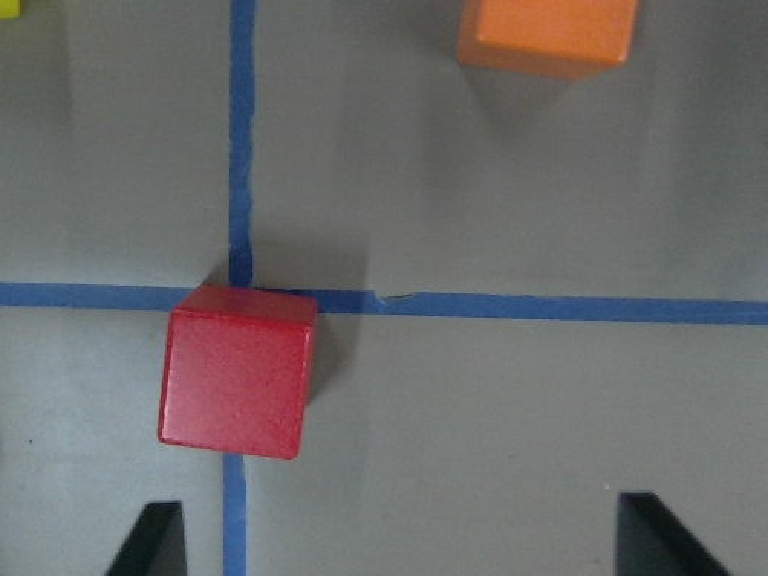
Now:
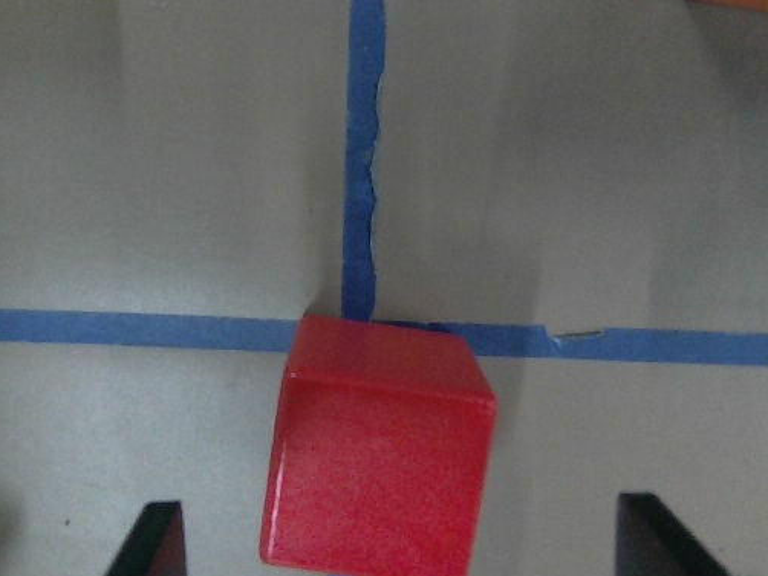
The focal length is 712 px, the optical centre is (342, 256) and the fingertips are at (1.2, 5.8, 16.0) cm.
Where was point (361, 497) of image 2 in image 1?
[224, 392]
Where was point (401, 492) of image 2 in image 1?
[251, 389]
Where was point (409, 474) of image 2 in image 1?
[256, 376]
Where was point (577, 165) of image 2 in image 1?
[390, 179]
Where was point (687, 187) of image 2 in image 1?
[466, 193]
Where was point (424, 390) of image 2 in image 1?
[264, 321]
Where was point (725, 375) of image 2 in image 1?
[501, 325]
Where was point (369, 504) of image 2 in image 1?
[230, 397]
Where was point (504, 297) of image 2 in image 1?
[344, 271]
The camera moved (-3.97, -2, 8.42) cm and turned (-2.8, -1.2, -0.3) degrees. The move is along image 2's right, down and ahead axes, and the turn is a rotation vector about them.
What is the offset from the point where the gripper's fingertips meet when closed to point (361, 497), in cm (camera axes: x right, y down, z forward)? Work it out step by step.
In image 1: (224, 392)
Lens distortion: small
Without the rotation = (224, 392) rotated by (2.8, 1.2, 0.3) degrees = (240, 355)
Disparity in y = 355 - 497 = -142 px
Pixels from centre = 355 - 256 = 99 px
Depth = (focal length × move down - pixels from centre × move ahead) / disparity = (712 × (-2) - 99 × 8.42) / (-142) = (-1424 - 833.58) / (-142) = -2257.58 / (-142) = 15.9 cm
Right of the camera = (x - centre x) × depth / focal length = (361 - 342) × 15.9 / 712 = 0.4 cm
Down from the camera = (y - centre y) × depth / focal length = (497 - 256) × 15.9 / 712 = 5.4 cm
Offset = (right, down, depth) - fingertips = (0.4, 5.4, 15.9) - (1.2, 5.8, 16.0) = (-0.8, -0.4, -0.1) cm
Is that point where the fingertips would close? yes
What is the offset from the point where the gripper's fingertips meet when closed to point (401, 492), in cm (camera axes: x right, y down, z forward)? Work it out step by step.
In image 1: (251, 389)
Lens distortion: small
Without the rotation = (251, 389) rotated by (2.8, 1.2, 0.3) degrees = (266, 353)
Disparity in y = 353 - 492 = -139 px
Pixels from centre = 353 - 256 = 97 px
Depth = (focal length × move down - pixels from centre × move ahead) / disparity = (712 × (-2) - 97 × 8.42) / (-139) = (-1424 - 816.74) / (-139) = -2240.74 / (-139) = 16.1 cm
Right of the camera = (x - centre x) × depth / focal length = (401 - 342) × 16.1 / 712 = 1.3 cm
Down from the camera = (y - centre y) × depth / focal length = (492 - 256) × 16.1 / 712 = 5.3 cm
Offset = (right, down, depth) - fingertips = (1.3, 5.3, 16.1) - (1.2, 5.8, 16.0) = (0.1, -0.5, 0.1) cm
Is that point where the fingertips would close? yes
